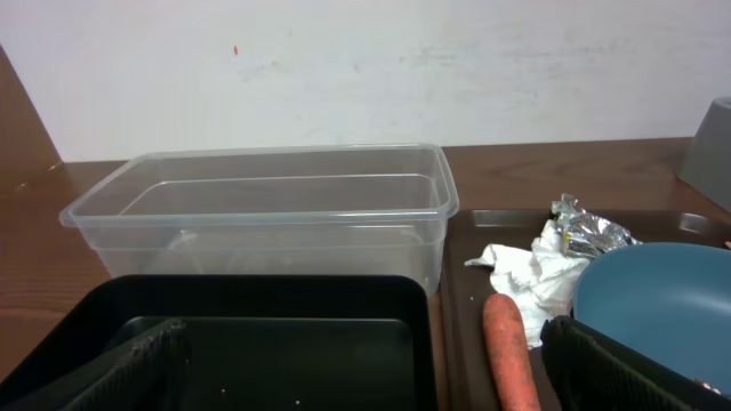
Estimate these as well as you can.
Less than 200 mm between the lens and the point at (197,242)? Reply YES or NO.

NO

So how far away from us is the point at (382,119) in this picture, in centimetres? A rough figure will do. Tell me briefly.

Measured from the camera, the point at (382,119) is 59 cm away.

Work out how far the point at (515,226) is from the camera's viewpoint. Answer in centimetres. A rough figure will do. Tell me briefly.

Looking through the camera, the point at (515,226) is about 41 cm away.

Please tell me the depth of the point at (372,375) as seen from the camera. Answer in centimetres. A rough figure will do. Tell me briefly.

Looking through the camera, the point at (372,375) is about 26 cm away.

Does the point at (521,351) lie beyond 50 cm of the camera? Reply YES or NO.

NO

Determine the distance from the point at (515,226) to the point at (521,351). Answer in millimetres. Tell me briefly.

The point at (515,226) and the point at (521,351) are 185 mm apart.

